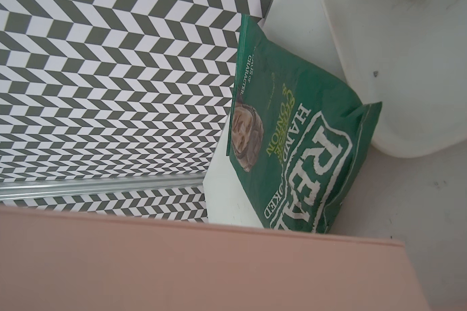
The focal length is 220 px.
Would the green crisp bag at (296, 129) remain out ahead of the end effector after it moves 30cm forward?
No.

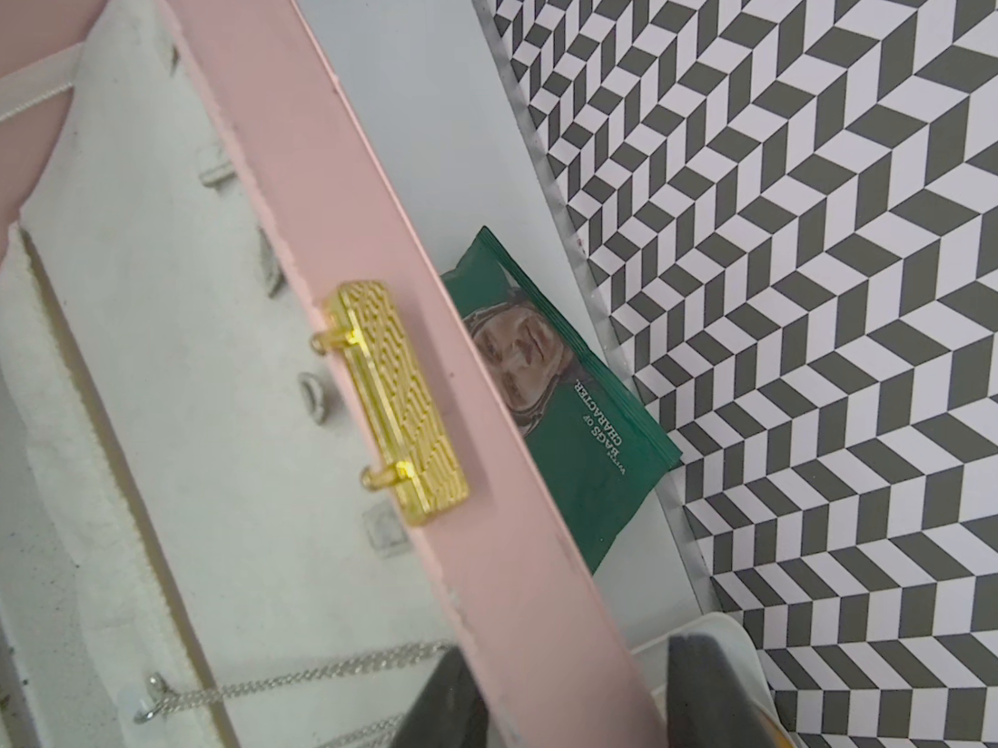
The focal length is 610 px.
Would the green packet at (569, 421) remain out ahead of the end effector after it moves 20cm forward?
Yes.

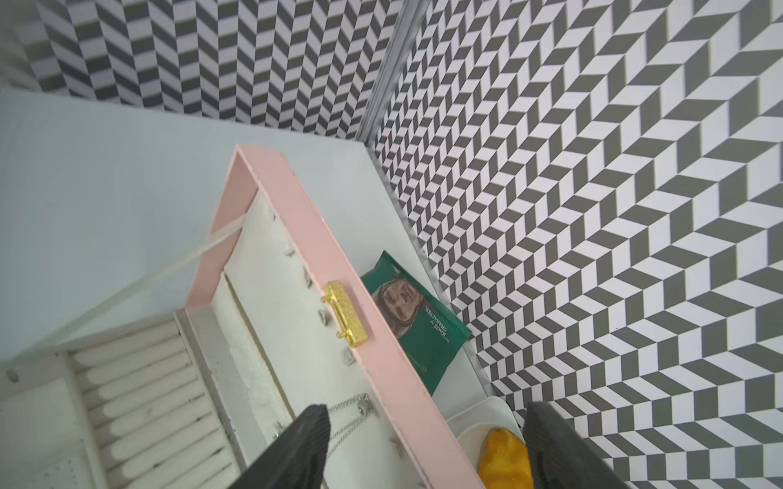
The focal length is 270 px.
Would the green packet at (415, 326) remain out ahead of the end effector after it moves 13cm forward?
Yes.

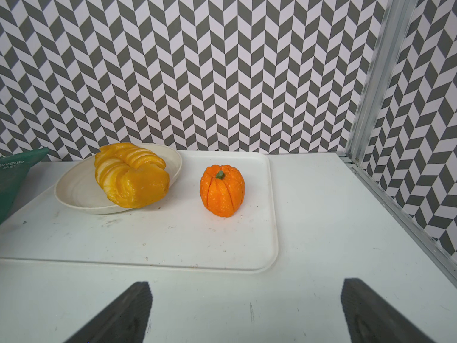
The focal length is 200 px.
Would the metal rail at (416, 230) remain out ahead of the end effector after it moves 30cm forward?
No.

